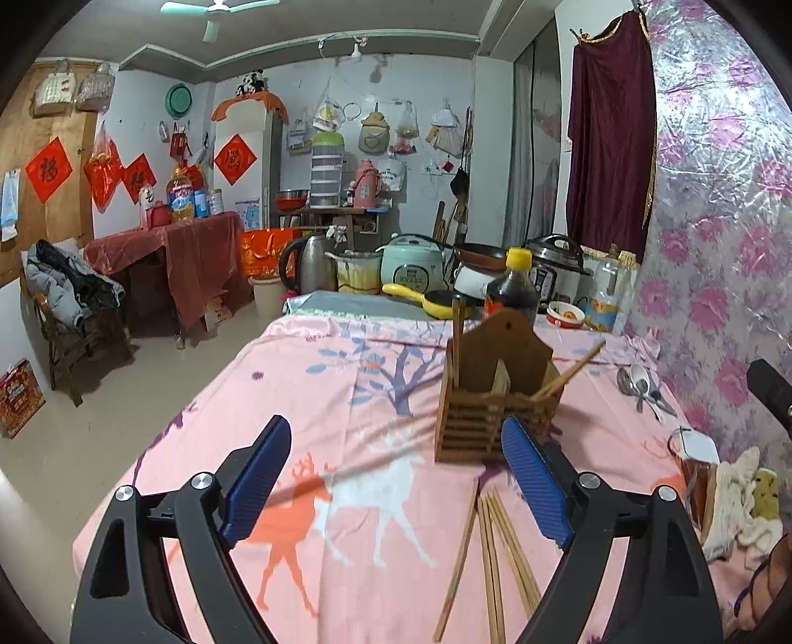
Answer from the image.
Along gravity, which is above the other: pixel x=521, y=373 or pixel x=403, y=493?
Pixel x=521, y=373
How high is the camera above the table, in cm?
31.2 centimetres
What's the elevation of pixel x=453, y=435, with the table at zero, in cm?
4.6 centimetres
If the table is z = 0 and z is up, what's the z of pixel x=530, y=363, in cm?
12.4 centimetres
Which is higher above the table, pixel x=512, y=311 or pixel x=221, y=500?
Pixel x=221, y=500
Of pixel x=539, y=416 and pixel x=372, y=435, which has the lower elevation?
Pixel x=372, y=435
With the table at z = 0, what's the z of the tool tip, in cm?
22.3 centimetres
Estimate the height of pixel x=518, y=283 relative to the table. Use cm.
21.7 centimetres
